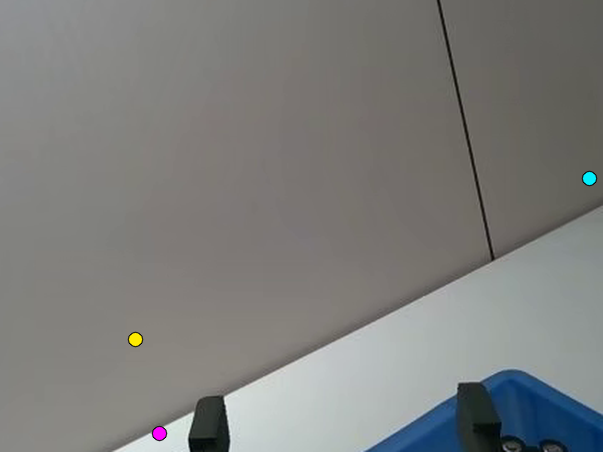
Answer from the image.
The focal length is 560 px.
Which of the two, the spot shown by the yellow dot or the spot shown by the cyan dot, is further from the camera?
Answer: spot shown by the cyan dot
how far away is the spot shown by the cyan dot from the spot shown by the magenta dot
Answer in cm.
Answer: 55.9
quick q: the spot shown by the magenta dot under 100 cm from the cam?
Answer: yes
